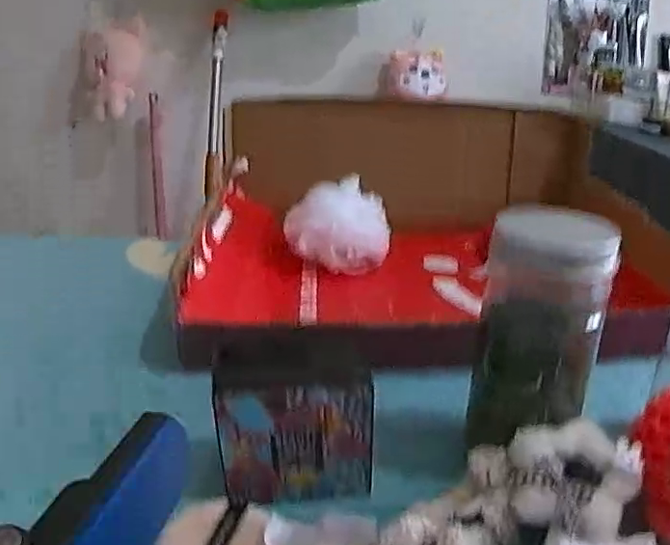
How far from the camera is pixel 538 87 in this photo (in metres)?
1.40

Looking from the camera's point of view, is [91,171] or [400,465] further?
[91,171]

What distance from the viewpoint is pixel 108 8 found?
1323mm

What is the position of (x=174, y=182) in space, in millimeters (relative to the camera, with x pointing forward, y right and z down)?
(1496, -425, -228)

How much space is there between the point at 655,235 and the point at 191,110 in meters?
1.24

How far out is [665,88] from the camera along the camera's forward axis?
1.24 m

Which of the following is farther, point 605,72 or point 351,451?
point 605,72

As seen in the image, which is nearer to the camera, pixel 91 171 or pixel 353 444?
pixel 353 444

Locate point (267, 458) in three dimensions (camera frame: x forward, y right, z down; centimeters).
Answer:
(25.0, -3.1, 8.1)

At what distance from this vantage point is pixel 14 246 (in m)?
0.57

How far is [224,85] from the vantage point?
4.608 feet

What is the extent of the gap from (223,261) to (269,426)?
23.5 centimetres

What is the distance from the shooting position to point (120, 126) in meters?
1.44

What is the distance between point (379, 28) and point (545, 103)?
0.47 meters

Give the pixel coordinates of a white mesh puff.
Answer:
(337, 224)

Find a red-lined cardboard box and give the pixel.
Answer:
[333,296]

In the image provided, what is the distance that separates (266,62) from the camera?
1.39 m

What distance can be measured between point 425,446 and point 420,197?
337mm

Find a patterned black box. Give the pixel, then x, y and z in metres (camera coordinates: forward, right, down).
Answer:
(292, 428), at (0.246, -0.019, 0.066)

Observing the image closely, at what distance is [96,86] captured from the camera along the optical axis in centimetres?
130.5
